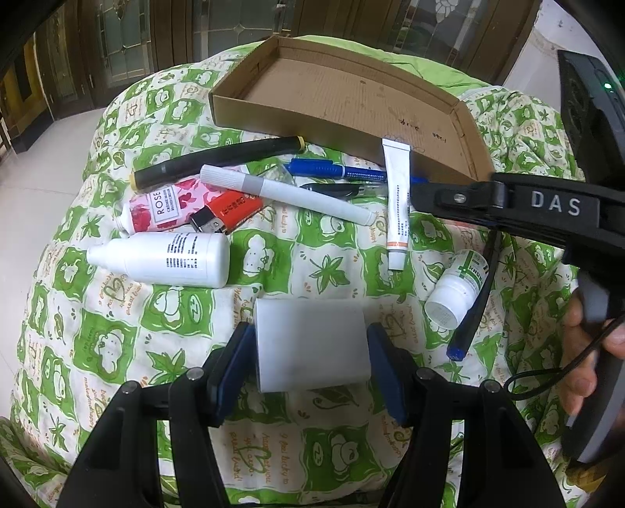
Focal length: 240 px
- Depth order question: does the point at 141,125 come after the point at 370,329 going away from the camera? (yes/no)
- yes
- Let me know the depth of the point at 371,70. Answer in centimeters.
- I'd estimate 26.0cm.
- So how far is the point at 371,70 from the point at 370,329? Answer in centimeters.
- Just about 35.3cm.
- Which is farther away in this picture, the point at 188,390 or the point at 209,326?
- Looks like the point at 209,326.
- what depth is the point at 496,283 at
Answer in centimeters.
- About 17.1cm.
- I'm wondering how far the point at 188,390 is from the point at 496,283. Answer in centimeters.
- I'd say 23.7cm.
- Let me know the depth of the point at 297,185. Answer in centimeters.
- That's 17.8cm.
